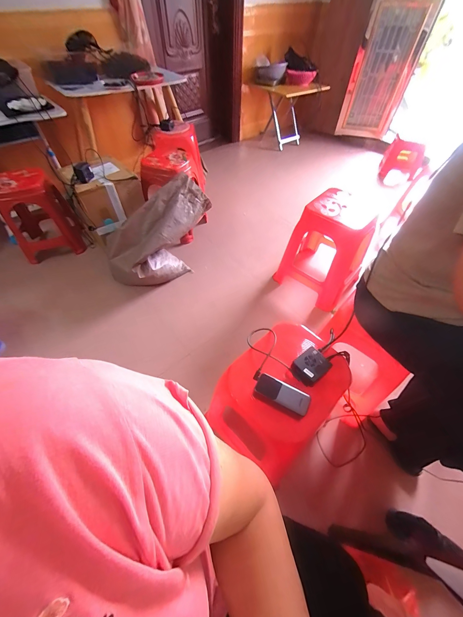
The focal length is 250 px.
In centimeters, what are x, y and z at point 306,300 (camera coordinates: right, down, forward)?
(41.7, -4.7, 139.0)

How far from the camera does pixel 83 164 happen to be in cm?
121.7

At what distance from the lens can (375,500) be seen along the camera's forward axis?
2.978ft

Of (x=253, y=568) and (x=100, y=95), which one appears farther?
(x=100, y=95)

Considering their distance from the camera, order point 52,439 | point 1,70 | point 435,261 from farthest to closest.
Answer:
point 1,70
point 435,261
point 52,439

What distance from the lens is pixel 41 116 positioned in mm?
1259

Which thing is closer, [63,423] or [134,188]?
[63,423]

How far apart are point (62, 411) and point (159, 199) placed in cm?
132.5

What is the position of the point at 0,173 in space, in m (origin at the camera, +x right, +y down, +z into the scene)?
(-1.288, -0.752, 1.381)

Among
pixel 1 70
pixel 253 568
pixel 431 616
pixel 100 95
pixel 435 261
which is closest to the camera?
pixel 253 568

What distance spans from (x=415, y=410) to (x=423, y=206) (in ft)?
2.29

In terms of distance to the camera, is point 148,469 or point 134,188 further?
point 134,188

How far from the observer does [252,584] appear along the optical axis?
0.787 ft

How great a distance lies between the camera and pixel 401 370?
738mm

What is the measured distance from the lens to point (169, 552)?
166 millimetres

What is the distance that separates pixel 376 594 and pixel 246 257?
1775 mm

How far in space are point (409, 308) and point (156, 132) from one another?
6.186 feet

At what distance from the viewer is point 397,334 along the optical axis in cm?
87.0

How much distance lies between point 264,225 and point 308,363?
4.778 feet

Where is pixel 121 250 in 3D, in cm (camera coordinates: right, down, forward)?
(-59.8, -31.6, 135.3)

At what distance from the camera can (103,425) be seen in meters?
0.14

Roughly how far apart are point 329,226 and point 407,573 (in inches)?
50.18

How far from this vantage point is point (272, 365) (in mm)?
666
